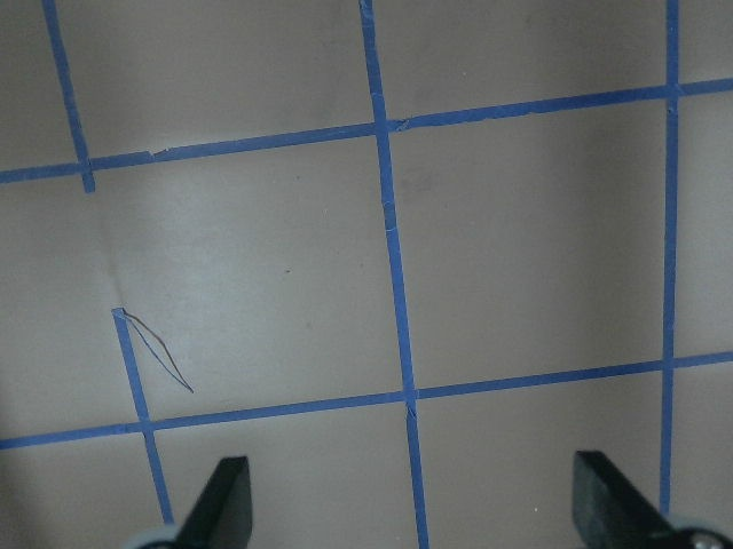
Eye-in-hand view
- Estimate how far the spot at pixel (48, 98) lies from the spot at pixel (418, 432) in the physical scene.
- 16.9 inches
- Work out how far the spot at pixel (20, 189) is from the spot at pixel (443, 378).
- 15.7 inches
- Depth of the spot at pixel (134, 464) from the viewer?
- 19.8 inches
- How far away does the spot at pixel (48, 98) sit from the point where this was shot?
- 16.7 inches
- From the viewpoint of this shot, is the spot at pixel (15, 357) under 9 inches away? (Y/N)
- N
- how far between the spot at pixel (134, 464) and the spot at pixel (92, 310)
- 6.1 inches
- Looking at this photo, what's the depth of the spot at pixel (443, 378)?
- 19.2 inches
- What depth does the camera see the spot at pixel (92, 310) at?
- 18.3 inches
